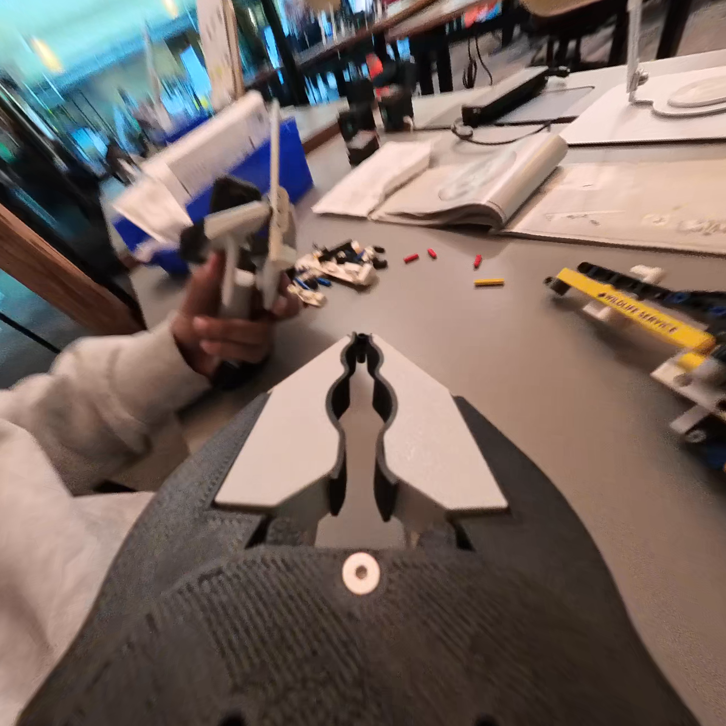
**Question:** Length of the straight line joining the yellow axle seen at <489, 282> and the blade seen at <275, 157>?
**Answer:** ~7.2 inches

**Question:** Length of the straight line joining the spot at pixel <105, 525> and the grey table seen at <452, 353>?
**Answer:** ~9.9 inches

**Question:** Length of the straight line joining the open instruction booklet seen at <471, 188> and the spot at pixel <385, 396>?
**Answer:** ~12.4 inches

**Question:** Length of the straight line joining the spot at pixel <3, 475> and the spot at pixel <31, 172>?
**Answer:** ~89.2 inches

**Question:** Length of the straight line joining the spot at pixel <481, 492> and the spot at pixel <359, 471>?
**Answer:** ~5.5 inches

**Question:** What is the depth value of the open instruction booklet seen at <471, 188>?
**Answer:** ~12.7 inches

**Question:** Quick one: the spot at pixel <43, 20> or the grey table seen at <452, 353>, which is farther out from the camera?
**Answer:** The spot at pixel <43, 20>

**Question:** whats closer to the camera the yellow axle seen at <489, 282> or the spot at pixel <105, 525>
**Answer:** The spot at pixel <105, 525>

